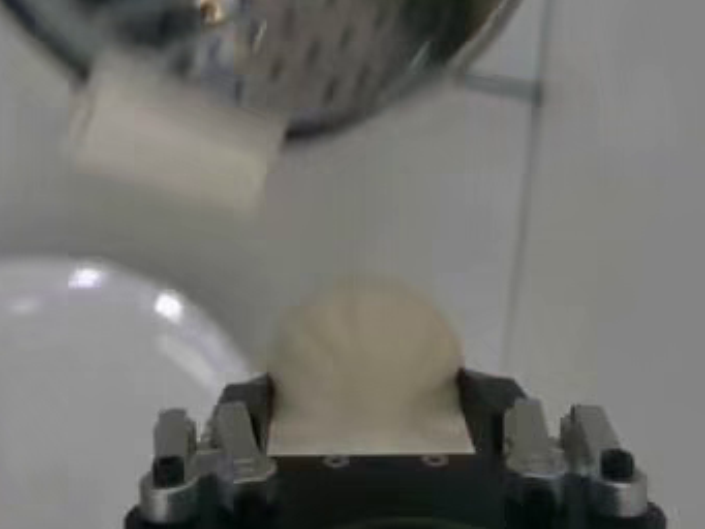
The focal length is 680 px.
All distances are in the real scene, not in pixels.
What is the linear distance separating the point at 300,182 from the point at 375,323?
0.31 meters

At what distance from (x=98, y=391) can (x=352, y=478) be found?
0.34m

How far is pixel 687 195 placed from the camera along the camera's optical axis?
48.7cm

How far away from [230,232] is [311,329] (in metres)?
0.28

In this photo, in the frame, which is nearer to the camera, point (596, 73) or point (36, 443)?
point (36, 443)

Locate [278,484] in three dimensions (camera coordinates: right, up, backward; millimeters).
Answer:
(-17, -48, -152)

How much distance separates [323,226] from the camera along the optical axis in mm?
530

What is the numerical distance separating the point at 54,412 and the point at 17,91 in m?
0.21

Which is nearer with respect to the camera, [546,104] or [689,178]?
[689,178]

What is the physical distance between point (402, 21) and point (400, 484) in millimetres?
303

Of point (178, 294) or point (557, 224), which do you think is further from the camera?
point (557, 224)

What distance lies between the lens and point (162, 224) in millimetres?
475

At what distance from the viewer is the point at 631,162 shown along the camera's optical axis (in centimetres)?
53.5

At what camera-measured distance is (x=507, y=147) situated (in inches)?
23.96

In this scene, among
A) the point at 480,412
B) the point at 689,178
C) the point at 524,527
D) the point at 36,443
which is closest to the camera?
the point at 524,527

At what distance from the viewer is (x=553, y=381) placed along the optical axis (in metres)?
0.57

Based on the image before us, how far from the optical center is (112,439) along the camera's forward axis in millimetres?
455

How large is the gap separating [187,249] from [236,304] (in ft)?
0.18

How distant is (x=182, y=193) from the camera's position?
297 mm

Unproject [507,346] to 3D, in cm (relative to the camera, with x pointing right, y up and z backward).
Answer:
(13.6, -7.1, -60.5)

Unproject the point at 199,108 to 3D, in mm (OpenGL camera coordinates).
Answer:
(-65, 67, -287)

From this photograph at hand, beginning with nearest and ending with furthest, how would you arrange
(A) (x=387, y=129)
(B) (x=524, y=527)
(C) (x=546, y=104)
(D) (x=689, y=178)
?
(B) (x=524, y=527)
(D) (x=689, y=178)
(A) (x=387, y=129)
(C) (x=546, y=104)

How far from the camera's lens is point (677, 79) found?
51.1 cm
